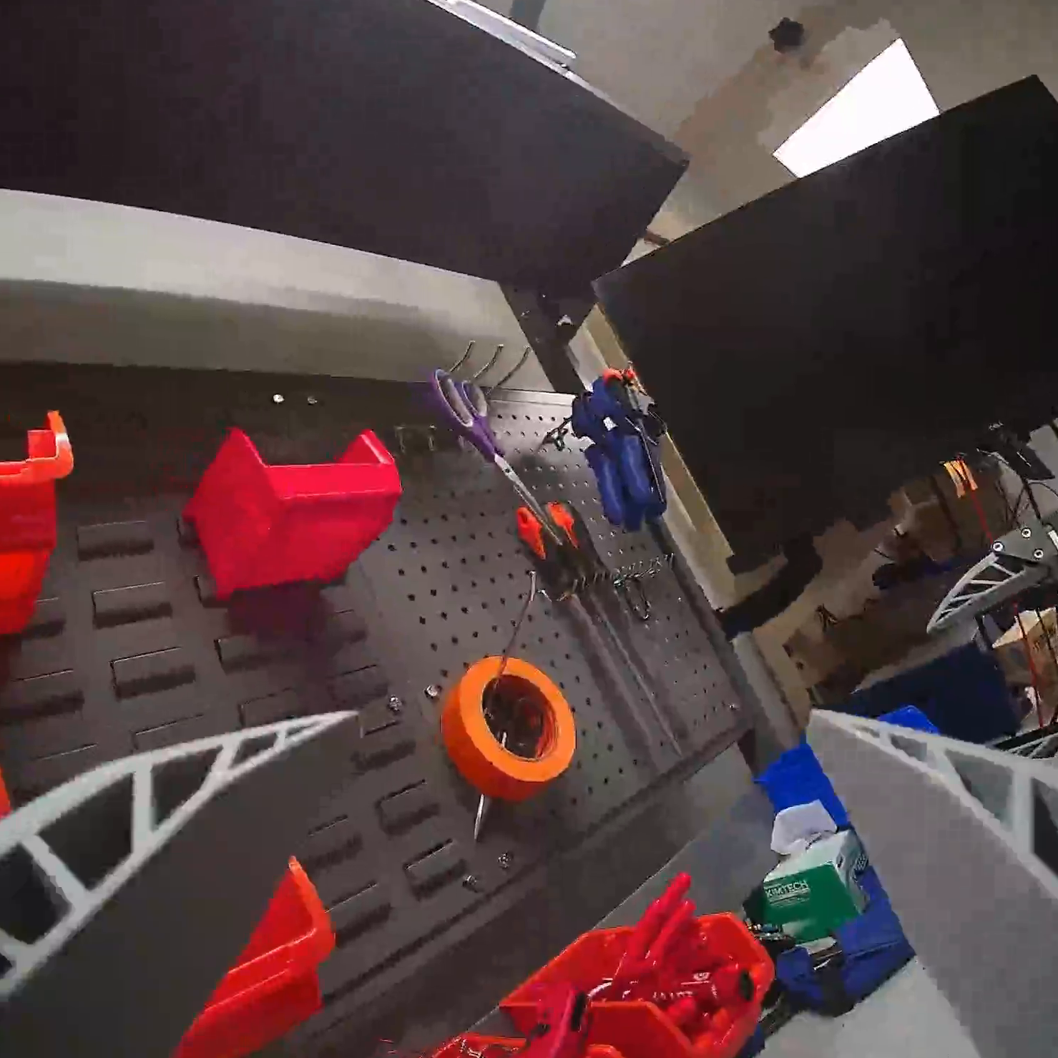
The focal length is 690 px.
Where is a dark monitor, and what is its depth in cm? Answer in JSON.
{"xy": [960, 278], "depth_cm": 70.9}
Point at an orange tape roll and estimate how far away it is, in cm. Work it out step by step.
Location: (508, 776)
Endpoints: (465, 672), (548, 782)
Apparent size = sqrt((548 - 465)^2 + (782 - 672)^2) = 138 px
Physical size: about 11.3 cm
Depth = focal length * physical size / apparent size = 690 * 11.3 / 138 = 56.5 cm
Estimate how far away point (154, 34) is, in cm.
44.6
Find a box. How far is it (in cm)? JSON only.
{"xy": [807, 894], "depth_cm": 68.0}
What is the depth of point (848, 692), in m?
1.175
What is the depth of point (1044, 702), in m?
0.923
